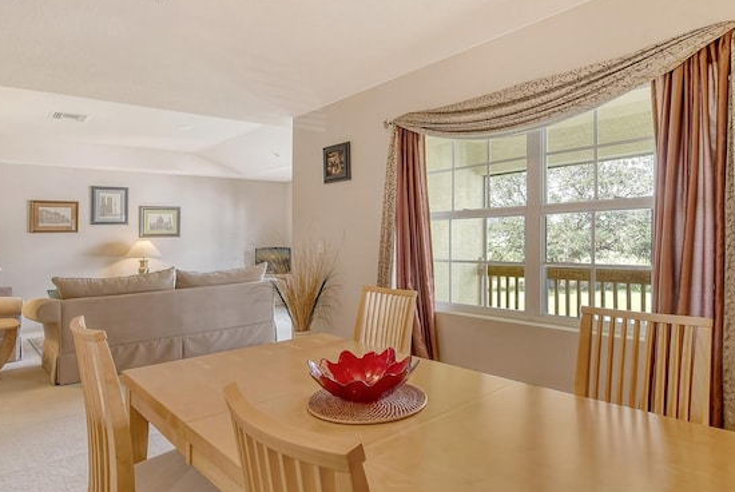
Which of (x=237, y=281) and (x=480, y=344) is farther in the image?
(x=237, y=281)

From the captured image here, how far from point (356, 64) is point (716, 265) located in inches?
92.9

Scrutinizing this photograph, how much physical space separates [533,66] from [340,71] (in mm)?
1347

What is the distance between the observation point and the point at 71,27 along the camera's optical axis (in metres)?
2.61

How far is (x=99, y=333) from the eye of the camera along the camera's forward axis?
49.5 inches

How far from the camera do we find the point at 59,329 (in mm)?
3875

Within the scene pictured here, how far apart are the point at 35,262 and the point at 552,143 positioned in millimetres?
6720

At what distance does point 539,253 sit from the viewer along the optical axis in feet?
8.78

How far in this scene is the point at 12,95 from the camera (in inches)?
173

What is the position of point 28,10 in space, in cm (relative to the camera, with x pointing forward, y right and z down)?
(240, -167, -117)

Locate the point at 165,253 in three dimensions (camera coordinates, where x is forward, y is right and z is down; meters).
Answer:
(7.54, -3.14, 0.11)

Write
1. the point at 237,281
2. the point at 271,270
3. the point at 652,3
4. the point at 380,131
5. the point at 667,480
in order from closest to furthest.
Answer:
the point at 667,480
the point at 652,3
the point at 380,131
the point at 237,281
the point at 271,270

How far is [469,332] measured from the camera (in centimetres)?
295

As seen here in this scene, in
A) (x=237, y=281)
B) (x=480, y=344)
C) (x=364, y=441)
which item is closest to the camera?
(x=364, y=441)

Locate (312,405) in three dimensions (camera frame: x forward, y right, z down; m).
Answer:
(1.36, -0.16, 0.45)

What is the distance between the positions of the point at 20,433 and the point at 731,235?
12.7 feet

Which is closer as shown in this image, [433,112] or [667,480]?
[667,480]

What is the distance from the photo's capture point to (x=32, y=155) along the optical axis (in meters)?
6.37

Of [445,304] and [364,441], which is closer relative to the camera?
[364,441]

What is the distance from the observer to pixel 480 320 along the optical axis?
2.89 m

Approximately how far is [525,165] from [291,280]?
2178mm

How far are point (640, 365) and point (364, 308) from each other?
134 centimetres

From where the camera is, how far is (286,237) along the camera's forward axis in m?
8.79
